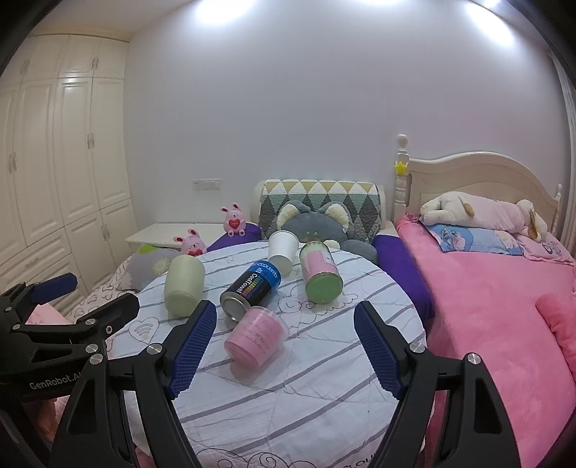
Input: Reading the picture downward from its upper edge, which comes last, the white paper cup at (283, 242) or the pink cup at (261, 332)?
A: the white paper cup
B: the pink cup
Output: B
Input: Moving at the same steady speed straight from the camera, which could the gripper reach last, the white paper cup at (283, 242) or the pink cup at (261, 332)?
A: the pink cup
B: the white paper cup
Output: B
Input: If the photo is revealed on screen with an upward wipe, which of the pink cup at (261, 332) or the white paper cup at (283, 242) shows up first?
A: the pink cup
B: the white paper cup
Output: A
Input: Is the claim 'the white paper cup at (283, 242) is nearer the camera than the pink cup at (261, 332)' true?
A: yes
B: no
Output: B
